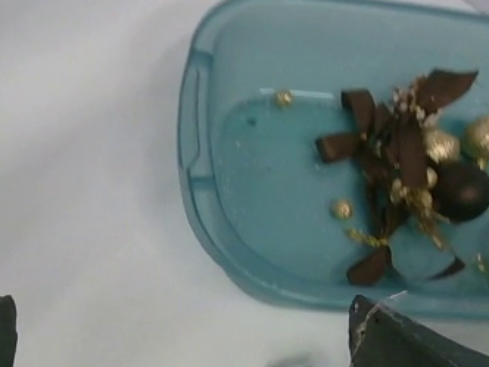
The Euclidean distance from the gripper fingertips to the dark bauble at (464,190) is 13.6in.
